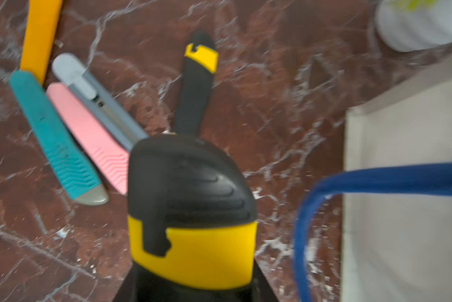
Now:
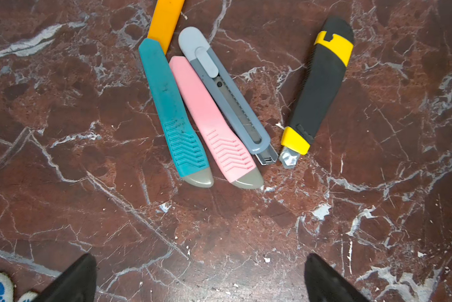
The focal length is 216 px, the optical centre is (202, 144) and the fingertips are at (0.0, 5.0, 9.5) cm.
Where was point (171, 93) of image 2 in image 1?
[49, 120]
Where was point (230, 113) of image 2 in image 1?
[115, 129]
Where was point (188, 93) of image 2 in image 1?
[69, 118]
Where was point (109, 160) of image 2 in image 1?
out of view
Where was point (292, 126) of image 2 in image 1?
[176, 131]
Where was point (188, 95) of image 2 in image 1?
[70, 119]
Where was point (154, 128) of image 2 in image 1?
[41, 156]
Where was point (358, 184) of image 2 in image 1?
[243, 171]
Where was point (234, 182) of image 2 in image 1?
[127, 193]
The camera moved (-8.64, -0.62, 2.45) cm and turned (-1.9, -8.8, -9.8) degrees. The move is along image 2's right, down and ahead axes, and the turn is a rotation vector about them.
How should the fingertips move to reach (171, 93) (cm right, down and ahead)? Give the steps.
Same point in image 1: (49, 120)
Lens distortion: small
With the camera's turn undone = (49, 120) rotated by (1.9, 8.8, 9.8) degrees = (100, 94)
Parallax in x = 100 − 171 = -71 px
Pixels from centre = 100 − 202 = -102 px
Depth = (focal length × move right − pixels from centre × move ahead) / parallax = (216 × (-8.64) − (-102) × 2.45) / (-71) = (-1866.24 − (-249.9)) / (-71) = -1616.34 / (-71) = 22.8 cm
Right of the camera ≈ -3.3 cm
Down from the camera ≈ -5.0 cm
Offset = (right, down, depth) − fingertips = (-3.3, -5.0, 22.8) − (0.0, 5.0, 9.5) = (-3.3, -10.0, 13.3) cm
Between the fingers? no
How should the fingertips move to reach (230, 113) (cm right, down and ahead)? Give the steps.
Same point in image 1: (115, 129)
Lens distortion: small
With the camera's turn undone = (115, 129) rotated by (1.9, 8.8, 9.8) degrees = (155, 111)
Parallax in x = 155 − 230 = -75 px
Pixels from centre = 155 − 202 = -47 px
Depth = (focal length × move right − pixels from centre × move ahead) / parallax = (216 × (-8.64) − (-47) × 2.45) / (-75) = (-1866.24 − (-115.15)) / (-75) = -1751.09 / (-75) = 23.3 cm
Right of the camera ≈ 3.1 cm
Down from the camera ≈ -3.1 cm
Offset = (right, down, depth) − fingertips = (3.1, -3.1, 23.3) − (0.0, 5.0, 9.5) = (3.1, -8.1, 13.8) cm
Between the fingers? no
